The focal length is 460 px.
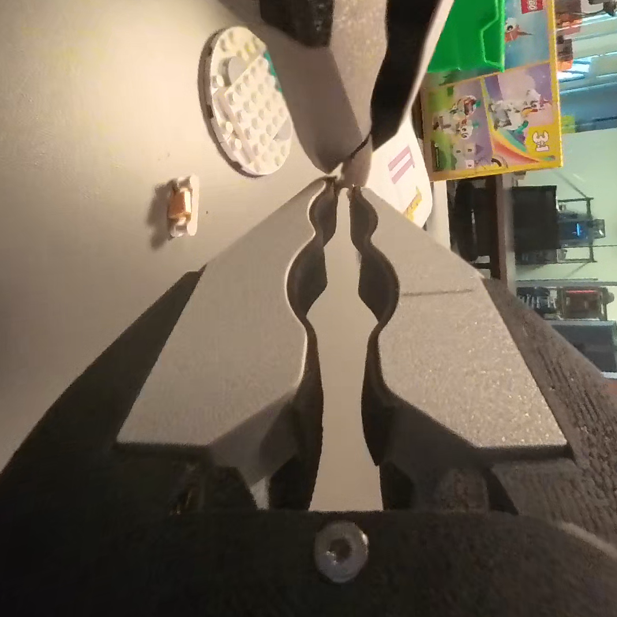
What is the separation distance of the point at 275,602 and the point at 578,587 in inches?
1.21

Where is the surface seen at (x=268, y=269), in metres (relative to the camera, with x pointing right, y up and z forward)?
(-0.008, 0.009, 0.099)

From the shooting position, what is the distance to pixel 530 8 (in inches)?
16.09

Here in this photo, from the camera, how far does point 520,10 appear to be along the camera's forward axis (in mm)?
412

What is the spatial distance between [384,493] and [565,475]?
314 millimetres

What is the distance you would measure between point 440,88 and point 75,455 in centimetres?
50.9

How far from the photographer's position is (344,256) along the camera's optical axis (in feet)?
0.982

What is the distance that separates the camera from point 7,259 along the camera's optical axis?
4.62 inches

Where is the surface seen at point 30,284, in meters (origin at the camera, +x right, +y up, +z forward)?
(-0.069, 0.008, 0.123)

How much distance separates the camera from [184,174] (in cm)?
16.7

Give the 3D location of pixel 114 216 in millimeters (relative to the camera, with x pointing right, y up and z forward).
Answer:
(-58, 30, 143)

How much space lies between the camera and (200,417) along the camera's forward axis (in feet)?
0.242

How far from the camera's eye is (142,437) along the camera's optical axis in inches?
2.84

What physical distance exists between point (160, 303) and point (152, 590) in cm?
5.0

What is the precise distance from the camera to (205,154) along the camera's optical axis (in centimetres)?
17.7

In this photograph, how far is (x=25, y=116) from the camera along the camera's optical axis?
0.117m
